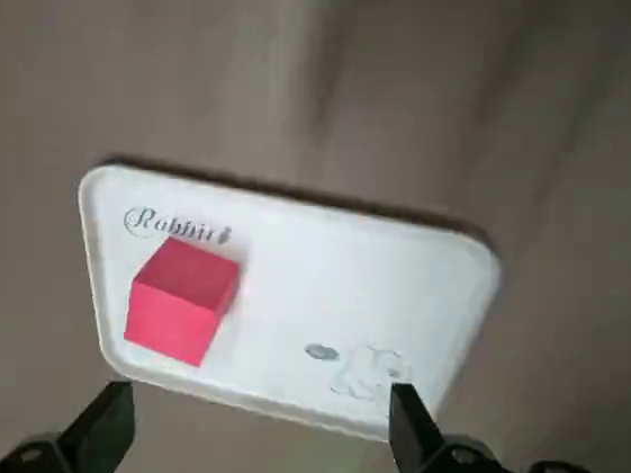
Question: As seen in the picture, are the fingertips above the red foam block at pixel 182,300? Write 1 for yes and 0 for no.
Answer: 0

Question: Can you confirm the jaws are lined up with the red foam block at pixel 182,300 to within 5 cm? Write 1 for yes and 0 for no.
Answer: 0

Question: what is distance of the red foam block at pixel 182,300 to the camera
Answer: About 29.1 cm

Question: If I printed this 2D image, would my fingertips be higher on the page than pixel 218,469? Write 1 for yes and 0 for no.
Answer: 1

